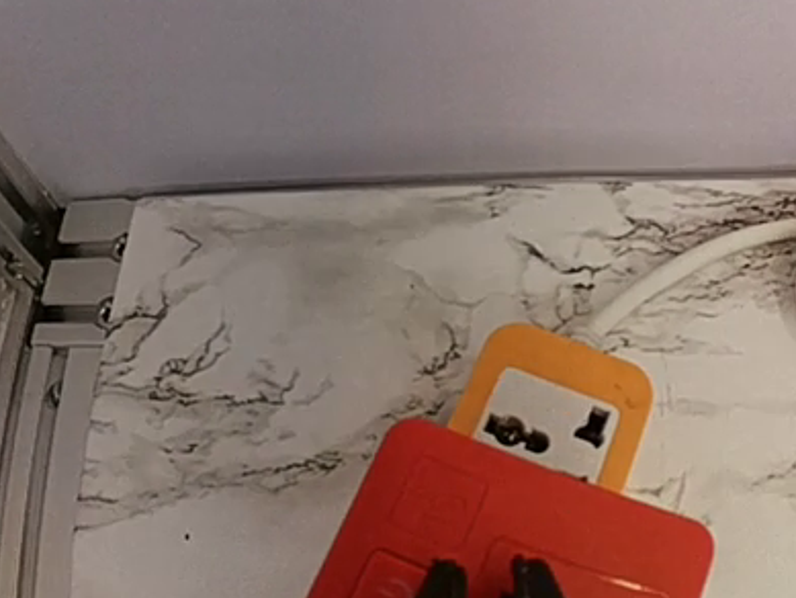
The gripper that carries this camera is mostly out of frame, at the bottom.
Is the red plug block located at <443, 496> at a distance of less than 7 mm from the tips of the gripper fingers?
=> No.
